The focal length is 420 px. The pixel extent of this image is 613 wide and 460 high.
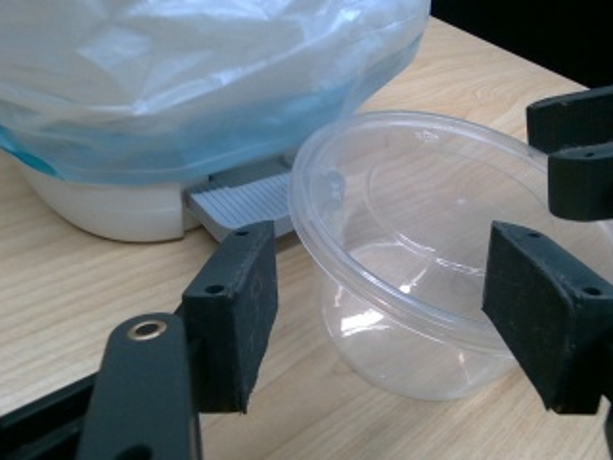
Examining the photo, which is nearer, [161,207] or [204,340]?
[204,340]

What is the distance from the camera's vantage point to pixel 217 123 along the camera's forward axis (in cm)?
15.5

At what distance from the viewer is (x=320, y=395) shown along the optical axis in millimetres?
152

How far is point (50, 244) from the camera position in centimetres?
19.0

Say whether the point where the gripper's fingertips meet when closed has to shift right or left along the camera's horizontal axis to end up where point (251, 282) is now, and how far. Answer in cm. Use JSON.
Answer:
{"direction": "left", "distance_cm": 3.0}

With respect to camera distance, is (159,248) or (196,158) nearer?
(196,158)

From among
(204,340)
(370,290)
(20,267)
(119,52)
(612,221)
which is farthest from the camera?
(20,267)

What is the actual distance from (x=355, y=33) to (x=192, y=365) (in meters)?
0.132

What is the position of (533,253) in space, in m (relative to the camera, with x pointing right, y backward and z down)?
(0.045, -0.080, 0.005)

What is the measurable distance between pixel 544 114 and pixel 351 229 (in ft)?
0.321

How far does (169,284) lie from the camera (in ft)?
0.594

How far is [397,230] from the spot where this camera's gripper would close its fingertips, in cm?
8.9

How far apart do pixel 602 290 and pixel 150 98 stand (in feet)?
0.439

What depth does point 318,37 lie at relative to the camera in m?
0.146

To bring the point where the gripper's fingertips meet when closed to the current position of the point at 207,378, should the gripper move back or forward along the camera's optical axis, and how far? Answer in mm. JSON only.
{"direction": "back", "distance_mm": 36}

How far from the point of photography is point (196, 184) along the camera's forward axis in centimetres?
18.6

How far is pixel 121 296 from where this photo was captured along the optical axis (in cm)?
17.4

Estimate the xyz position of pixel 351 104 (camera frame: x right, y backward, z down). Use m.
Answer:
(0.020, -0.184, -0.056)

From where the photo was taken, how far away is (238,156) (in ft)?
0.572

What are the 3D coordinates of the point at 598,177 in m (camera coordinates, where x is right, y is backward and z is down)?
(0.090, -0.121, -0.016)

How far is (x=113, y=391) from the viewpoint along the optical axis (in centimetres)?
5.8

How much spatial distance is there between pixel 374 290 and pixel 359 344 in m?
0.078

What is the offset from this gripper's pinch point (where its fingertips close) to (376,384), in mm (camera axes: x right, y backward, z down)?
(8, -45, 51)

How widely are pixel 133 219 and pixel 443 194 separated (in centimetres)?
13.8

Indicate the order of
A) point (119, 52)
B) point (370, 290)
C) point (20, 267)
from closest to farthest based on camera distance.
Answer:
point (370, 290) < point (119, 52) < point (20, 267)

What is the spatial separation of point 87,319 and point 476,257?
16.7 centimetres
